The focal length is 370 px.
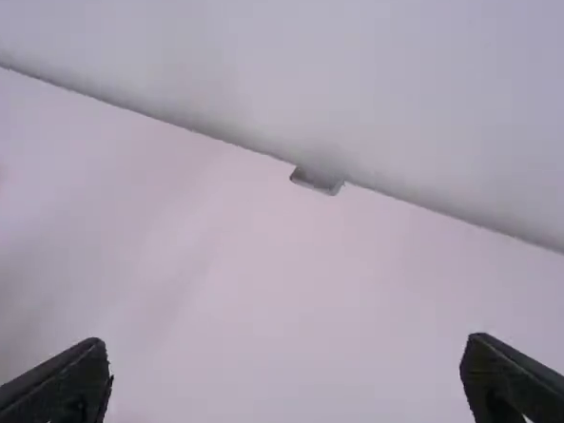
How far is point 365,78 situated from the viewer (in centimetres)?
39.4

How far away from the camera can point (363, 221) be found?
428mm

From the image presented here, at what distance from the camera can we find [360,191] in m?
0.46

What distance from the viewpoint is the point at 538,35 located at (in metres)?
0.30

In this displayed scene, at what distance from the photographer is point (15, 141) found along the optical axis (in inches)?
20.66

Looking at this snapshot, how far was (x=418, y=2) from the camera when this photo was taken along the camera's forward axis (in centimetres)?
32.5

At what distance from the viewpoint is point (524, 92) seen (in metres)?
0.33

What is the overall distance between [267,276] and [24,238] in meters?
0.28

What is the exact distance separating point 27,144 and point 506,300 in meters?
0.62

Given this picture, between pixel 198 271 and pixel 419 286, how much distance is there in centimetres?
22.5

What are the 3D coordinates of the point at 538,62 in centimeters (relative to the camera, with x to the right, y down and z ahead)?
(21.8, -12.7, 31.4)

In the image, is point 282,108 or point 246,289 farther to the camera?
point 282,108

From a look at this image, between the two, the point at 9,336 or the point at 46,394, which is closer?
the point at 46,394

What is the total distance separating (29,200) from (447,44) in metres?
0.49

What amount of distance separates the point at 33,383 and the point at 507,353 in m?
0.09

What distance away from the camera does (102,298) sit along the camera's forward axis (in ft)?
1.18

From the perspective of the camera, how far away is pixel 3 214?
0.43 meters

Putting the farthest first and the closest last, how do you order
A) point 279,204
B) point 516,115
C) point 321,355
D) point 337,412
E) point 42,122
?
point 42,122 → point 279,204 → point 516,115 → point 321,355 → point 337,412

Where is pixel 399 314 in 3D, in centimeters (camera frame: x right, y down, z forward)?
(11.2, 9.8, 35.0)

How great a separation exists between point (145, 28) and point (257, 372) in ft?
1.44

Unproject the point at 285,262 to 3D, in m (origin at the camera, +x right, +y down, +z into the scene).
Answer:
(0.004, 0.054, 0.390)

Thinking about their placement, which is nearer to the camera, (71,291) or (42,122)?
(71,291)

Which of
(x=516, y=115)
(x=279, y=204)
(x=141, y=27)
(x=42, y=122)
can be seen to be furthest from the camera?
(x=42, y=122)
